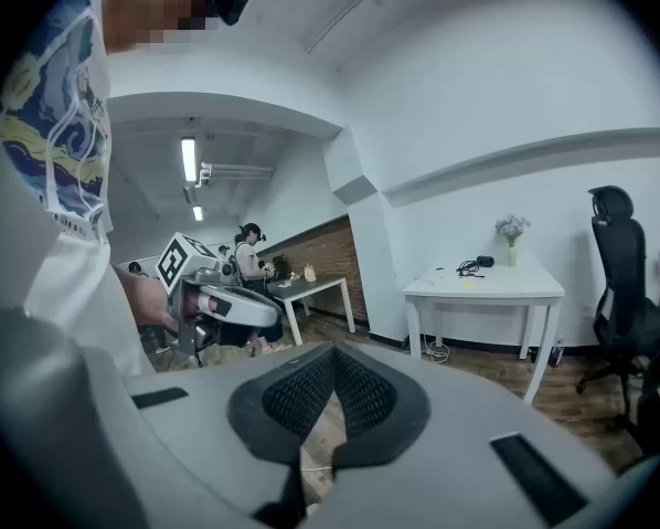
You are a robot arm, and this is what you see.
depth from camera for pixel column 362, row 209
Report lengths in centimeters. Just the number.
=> 164.0
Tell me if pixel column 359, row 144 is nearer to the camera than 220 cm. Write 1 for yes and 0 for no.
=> 1
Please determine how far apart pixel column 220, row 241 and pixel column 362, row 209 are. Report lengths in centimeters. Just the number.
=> 593.8
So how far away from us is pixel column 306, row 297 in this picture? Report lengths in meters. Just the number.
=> 3.341
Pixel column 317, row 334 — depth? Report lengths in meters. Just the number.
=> 2.320
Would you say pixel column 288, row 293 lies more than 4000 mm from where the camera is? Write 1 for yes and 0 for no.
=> 0
